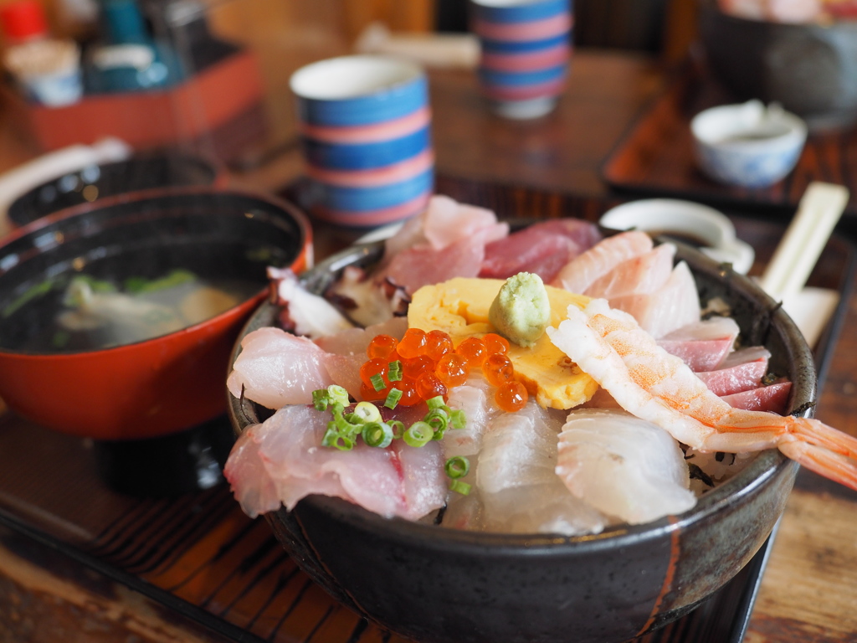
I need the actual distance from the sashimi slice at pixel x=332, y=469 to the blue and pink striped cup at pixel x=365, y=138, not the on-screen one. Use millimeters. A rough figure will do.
230

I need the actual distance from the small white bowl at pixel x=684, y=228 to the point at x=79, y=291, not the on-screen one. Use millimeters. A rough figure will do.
245

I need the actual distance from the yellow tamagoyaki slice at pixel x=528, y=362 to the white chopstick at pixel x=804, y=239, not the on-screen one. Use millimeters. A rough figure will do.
177

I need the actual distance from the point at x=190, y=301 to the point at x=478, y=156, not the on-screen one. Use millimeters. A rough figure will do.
236

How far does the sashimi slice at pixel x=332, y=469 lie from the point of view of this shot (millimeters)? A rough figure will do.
291

